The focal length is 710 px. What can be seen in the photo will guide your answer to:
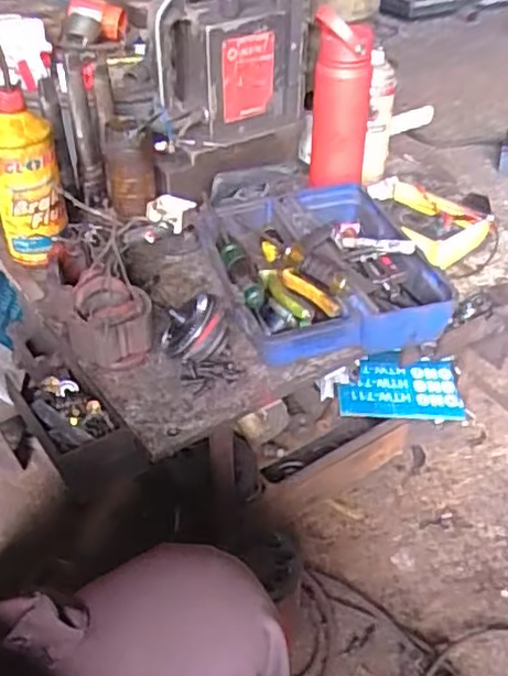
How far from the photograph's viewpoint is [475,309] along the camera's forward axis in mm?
890

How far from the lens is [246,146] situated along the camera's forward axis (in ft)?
3.459

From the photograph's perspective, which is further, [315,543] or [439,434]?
[439,434]

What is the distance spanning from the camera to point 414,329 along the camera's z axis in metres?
0.804

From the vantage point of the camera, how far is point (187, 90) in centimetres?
99.5

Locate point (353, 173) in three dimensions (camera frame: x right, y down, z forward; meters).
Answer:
(0.146, -0.244, 1.062)

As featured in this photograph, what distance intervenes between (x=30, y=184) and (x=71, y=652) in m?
0.628

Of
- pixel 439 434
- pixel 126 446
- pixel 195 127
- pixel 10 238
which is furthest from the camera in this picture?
pixel 439 434

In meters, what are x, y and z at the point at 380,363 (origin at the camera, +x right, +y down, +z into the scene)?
(0.188, 0.039, 1.062)

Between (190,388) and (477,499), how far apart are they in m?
0.505

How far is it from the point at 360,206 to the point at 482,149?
1.075m

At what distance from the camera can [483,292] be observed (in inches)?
36.28

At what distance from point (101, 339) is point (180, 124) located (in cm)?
40.3

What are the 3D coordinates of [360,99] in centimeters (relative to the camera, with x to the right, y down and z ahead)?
(14.2, -31.8, 95.9)

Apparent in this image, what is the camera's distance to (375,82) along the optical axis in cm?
101.3

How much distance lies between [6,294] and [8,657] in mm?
937

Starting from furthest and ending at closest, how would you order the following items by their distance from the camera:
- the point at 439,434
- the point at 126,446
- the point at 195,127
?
1. the point at 439,434
2. the point at 195,127
3. the point at 126,446

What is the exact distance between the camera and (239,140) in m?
1.040

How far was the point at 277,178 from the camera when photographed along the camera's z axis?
94.1 cm

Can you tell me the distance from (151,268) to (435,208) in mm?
401

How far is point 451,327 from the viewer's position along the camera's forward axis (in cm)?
88.4

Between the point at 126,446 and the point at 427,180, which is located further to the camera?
the point at 427,180
